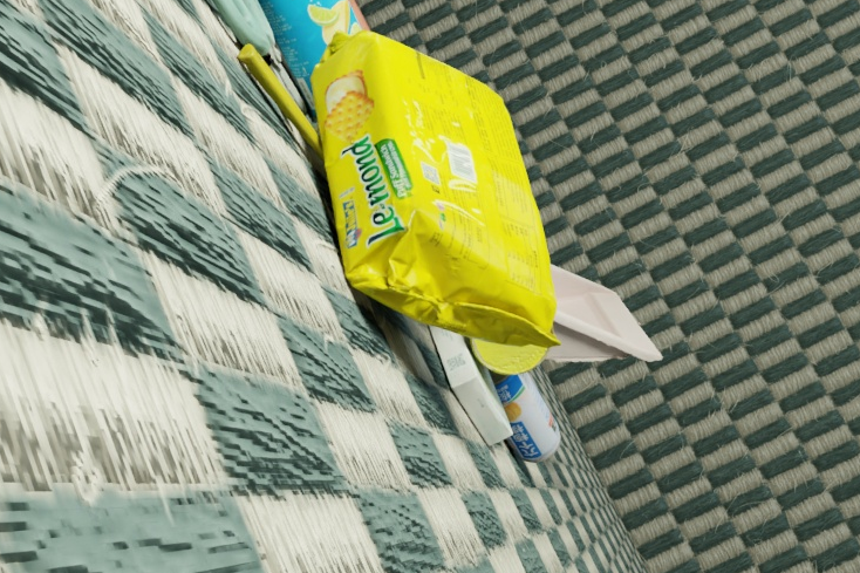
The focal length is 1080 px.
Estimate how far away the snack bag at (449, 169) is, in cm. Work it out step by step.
Endpoints: (403, 44), (461, 335)
True span ≈ 20.8 cm
Apparent span = √((461 - 403)² + (335 - 44)²) = 297 px
Distance = focal length × true span / apparent span = 1080 × 20.8 / 297 = 75.6 cm
